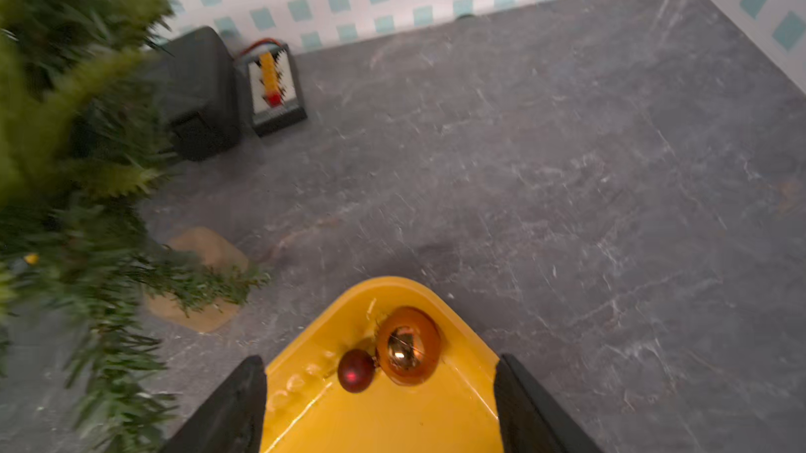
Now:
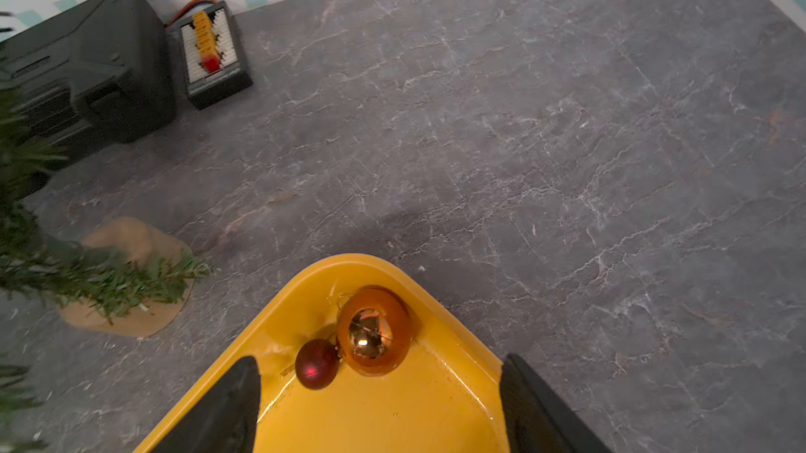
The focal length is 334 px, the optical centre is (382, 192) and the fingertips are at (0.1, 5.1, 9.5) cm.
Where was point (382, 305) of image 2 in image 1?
[417, 324]
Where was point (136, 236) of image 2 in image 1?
[209, 244]
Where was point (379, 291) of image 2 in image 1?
[415, 312]
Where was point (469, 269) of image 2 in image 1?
[494, 301]
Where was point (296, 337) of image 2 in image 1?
[339, 345]
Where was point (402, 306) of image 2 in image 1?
[433, 327]
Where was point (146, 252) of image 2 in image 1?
[218, 258]
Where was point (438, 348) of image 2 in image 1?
[462, 368]
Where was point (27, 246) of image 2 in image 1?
[137, 245]
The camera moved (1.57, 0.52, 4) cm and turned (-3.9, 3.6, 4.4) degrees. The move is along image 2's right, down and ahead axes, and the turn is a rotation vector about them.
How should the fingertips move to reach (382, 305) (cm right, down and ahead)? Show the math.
In image 1: (417, 324)
Lens distortion: small
Without the rotation = (417, 324) rotated by (3.9, -3.6, -4.4) degrees = (404, 296)
Shift in x = 404 - 382 = 22 px
Pixels from centre = 404 - 382 = 22 px
Depth = (focal length * move right - pixels from centre * move ahead) / shift = (334 * 1.57 - 22 * 4) / 22 = (524.38 - 88) / 22 = 436.38 / 22 = 19.8 cm
Right of the camera: about 0.0 cm
Down from the camera: about 6.3 cm
Offset = (right, down, depth) - fingertips = (0.0, 6.3, 19.8) - (0.1, 5.1, 9.5) = (-0.1, 1.2, 10.3) cm
Between the fingers? no
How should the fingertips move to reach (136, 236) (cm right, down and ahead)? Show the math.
In image 1: (209, 244)
Lens distortion: small
Without the rotation = (209, 244) rotated by (3.9, -3.6, -4.4) degrees = (187, 237)
Shift in x = 187 - 136 = 51 px
Pixels from centre = 187 - 382 = -195 px
Depth = (focal length * move right - pixels from centre * move ahead) / shift = (334 * 1.57 - (-195) * 4) / 51 = (524.38 - (-780)) / 51 = 1304.38 / 51 = 25.6 cm
Right of the camera: about -18.9 cm
Down from the camera: about 3.2 cm
Offset = (right, down, depth) - fingertips = (-18.9, 3.2, 25.6) - (0.1, 5.1, 9.5) = (-19.0, -1.9, 16.1) cm
Between the fingers? no
